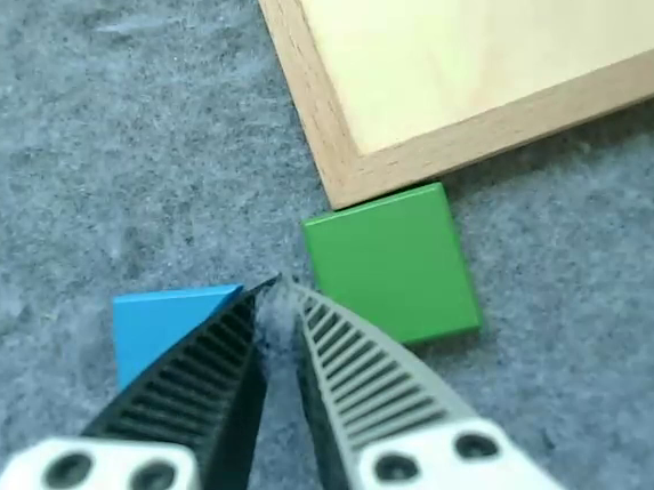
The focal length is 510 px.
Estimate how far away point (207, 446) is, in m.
0.081
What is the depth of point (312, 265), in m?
0.124
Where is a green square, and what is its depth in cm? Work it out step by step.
Location: (394, 265)
Edges: (370, 201), (413, 345)
Span in the image = √((413 - 370)² + (345 - 201)²) = 150 px
Physical span ≈ 3.5 cm
Depth = focal length × physical span / span in the image = 510 × 3.5 / 150 = 11.9 cm
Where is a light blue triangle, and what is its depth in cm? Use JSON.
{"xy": [160, 324], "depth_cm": 12.9}
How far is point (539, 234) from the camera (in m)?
0.124
